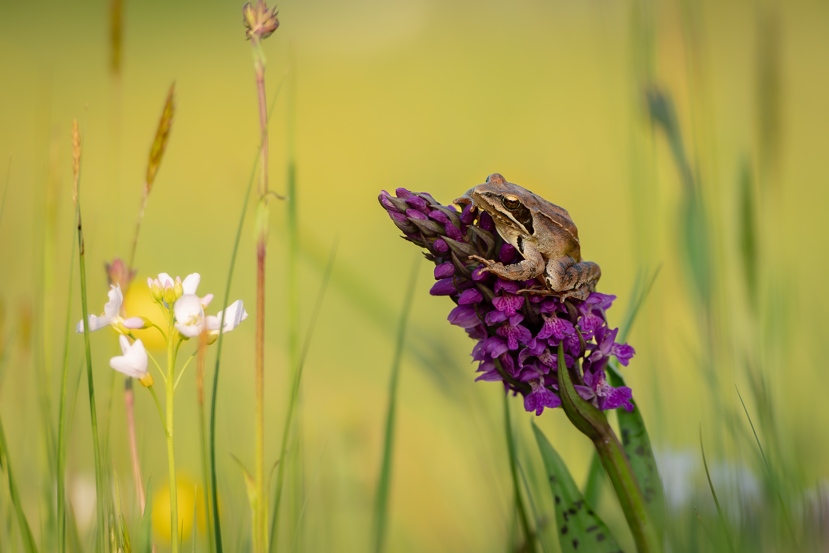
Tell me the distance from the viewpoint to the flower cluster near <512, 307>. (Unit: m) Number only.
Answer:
0.146
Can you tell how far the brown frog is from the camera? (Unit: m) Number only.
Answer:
0.168
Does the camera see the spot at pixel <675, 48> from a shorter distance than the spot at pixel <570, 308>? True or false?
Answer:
False.
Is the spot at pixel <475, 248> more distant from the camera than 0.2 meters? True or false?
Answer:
False.
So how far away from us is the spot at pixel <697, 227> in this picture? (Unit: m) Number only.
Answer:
0.184
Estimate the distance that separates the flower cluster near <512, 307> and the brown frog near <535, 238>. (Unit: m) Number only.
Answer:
0.029
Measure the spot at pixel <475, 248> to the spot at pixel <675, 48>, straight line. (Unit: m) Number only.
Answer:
0.103
